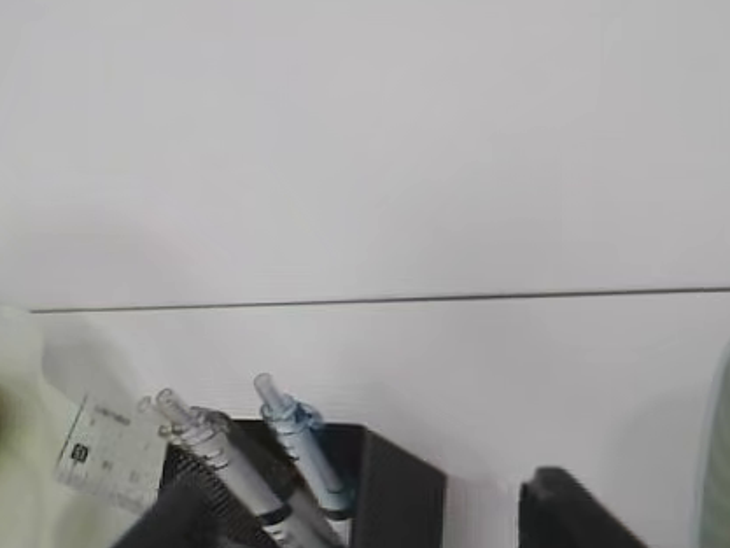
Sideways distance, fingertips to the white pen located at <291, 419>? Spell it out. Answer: Left two centimetres.
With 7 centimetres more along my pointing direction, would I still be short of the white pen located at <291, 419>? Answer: Yes.
